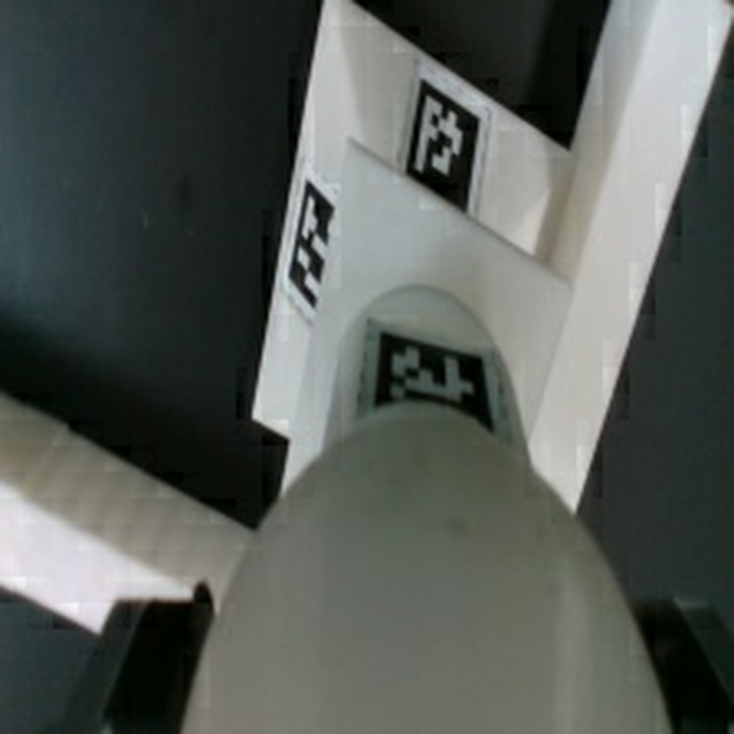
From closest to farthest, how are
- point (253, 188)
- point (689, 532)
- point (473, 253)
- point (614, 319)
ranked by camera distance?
point (473, 253) → point (614, 319) → point (253, 188) → point (689, 532)

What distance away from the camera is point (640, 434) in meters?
0.196

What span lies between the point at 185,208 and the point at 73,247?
4.1 centimetres

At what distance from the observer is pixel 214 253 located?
0.183 meters

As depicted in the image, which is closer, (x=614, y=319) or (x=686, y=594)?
(x=614, y=319)

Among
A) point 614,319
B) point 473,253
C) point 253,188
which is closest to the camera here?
point 473,253

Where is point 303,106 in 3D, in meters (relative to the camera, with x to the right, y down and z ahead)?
(-0.023, -0.048, 0.173)

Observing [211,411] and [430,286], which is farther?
[211,411]

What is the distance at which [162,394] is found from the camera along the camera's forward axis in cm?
19.3

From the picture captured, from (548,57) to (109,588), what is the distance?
175 mm

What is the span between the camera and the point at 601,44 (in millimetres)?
167

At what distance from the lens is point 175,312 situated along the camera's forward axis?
187 millimetres

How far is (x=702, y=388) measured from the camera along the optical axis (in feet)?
0.632

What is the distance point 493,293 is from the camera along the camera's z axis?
12.1 centimetres

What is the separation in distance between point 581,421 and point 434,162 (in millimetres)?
64

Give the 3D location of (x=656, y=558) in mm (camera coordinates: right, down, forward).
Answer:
(113, 44, 206)

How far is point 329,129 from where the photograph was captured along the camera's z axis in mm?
160

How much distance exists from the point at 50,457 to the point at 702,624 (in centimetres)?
19.5

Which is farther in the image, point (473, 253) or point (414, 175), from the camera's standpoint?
point (414, 175)

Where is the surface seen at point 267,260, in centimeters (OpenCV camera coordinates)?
(-3.7, -2.0, 18.3)

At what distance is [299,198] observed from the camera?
16.7 cm

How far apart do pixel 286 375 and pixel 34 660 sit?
0.131m
